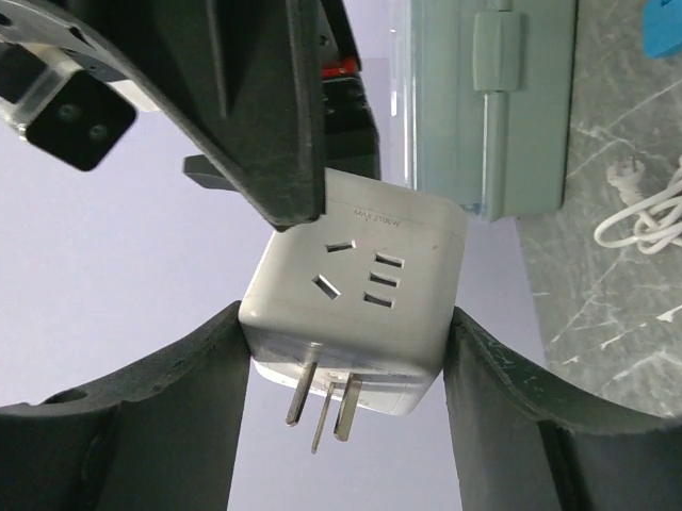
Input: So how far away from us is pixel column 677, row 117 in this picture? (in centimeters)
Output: 39.6
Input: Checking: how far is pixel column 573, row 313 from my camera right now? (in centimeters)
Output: 59.7
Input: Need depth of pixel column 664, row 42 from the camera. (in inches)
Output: 15.3
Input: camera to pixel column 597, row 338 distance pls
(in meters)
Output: 0.541
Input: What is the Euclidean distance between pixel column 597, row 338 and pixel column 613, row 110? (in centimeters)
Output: 26.8
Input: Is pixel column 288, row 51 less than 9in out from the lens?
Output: Yes
